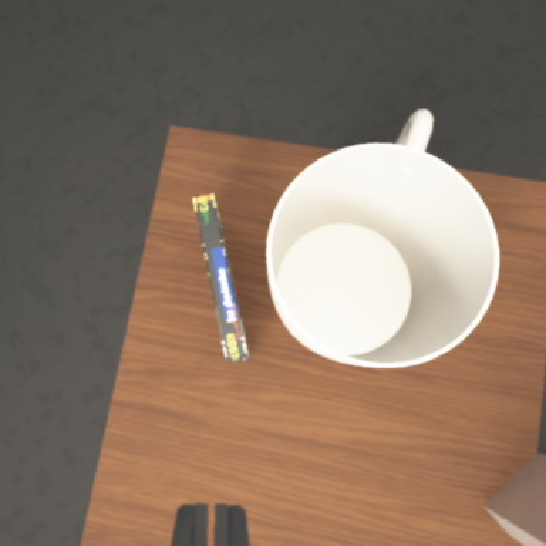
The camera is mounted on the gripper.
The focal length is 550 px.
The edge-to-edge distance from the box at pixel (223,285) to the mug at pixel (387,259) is 2 cm.
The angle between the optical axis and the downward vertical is 10°.
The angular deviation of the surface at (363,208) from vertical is 5°.
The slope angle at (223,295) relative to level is 1°.
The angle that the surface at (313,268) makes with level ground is 0°.
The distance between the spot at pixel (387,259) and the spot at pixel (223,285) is 12 cm.
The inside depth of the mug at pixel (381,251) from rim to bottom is 11 cm.
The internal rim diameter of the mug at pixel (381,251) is 10 cm.
